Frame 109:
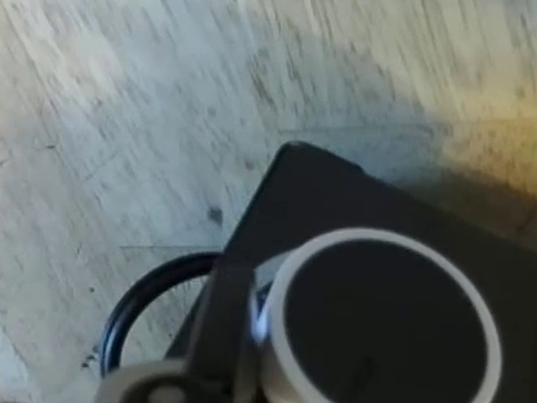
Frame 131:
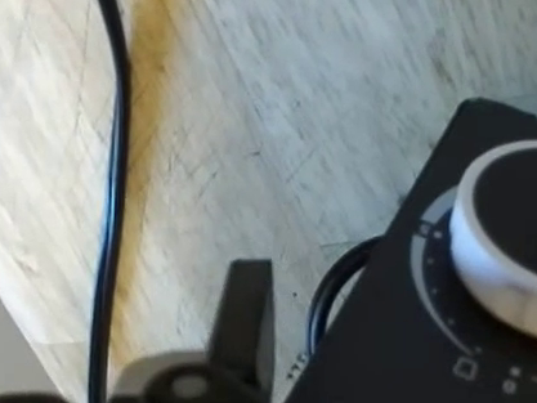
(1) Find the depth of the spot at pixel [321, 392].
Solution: The camera is separated from the spot at pixel [321, 392] by 6.8in.
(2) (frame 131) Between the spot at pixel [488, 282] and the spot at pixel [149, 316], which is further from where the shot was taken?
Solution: Depth comparison of the spot at pixel [149, 316] and the spot at pixel [488, 282]: the farther is the spot at pixel [149, 316].
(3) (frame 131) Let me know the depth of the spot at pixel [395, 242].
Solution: Seen from the camera, the spot at pixel [395, 242] lies at a depth of 7.6in.
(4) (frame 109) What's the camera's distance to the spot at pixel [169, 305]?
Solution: The depth of the spot at pixel [169, 305] is 12.0in.
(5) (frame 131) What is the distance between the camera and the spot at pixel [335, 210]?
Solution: The camera sees the spot at pixel [335, 210] at a depth of 12.1in.
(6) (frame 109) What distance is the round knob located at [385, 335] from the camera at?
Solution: Looking through the camera, the round knob located at [385, 335] is about 6.5in away.
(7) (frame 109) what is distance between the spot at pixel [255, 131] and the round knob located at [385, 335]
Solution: Straight-line distance, the spot at pixel [255, 131] to the round knob located at [385, 335]: 3.8in.
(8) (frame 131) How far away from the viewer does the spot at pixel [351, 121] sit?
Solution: The z-distance from the camera to the spot at pixel [351, 121] is 11.3in.
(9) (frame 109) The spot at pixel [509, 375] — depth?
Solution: The camera depth at the spot at pixel [509, 375] is 7.3in.
